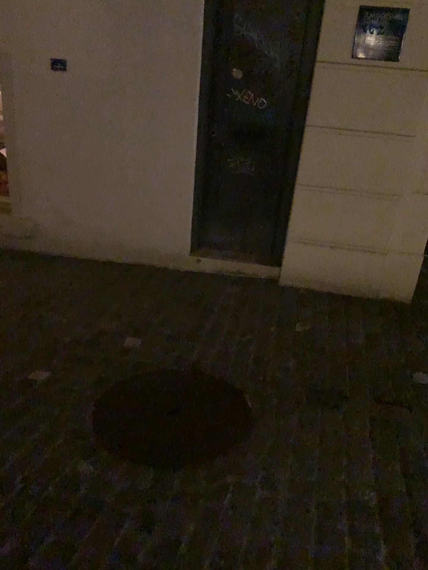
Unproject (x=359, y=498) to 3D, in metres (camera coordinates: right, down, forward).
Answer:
(0.52, 0.79, 1.71)

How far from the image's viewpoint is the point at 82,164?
3492 millimetres

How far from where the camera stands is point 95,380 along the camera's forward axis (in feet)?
7.60

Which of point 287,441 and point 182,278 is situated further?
point 182,278

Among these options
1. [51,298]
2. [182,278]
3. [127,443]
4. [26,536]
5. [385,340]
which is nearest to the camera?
[26,536]

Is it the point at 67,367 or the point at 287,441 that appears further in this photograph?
the point at 67,367

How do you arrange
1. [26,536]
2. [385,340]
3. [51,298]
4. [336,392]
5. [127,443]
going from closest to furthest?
1. [26,536]
2. [127,443]
3. [336,392]
4. [385,340]
5. [51,298]

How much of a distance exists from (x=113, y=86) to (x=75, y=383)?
204 centimetres

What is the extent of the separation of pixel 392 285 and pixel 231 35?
2.03 m

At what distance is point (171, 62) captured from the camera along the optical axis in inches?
122

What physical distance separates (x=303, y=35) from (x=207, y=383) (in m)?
2.36

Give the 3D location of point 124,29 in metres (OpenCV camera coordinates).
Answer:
(-0.57, -1.62, 3.08)

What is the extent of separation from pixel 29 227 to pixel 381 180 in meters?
2.66

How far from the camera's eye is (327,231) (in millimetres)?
3287

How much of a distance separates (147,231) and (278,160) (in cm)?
110

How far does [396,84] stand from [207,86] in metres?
1.24

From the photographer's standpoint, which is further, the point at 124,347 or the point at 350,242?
the point at 350,242

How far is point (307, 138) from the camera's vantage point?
3.07m

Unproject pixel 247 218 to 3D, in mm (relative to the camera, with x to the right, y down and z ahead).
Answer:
(264, -467, 3660)

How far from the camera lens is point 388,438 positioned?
6.74 ft

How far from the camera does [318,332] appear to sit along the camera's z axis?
2.88m

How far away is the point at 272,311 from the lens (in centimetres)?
307

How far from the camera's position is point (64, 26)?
315 centimetres
